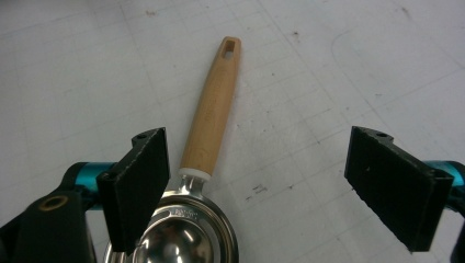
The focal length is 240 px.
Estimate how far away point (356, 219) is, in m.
0.152
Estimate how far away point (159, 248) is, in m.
0.138
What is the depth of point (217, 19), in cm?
22.3
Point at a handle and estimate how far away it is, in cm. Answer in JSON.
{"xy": [211, 117], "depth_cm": 16.0}
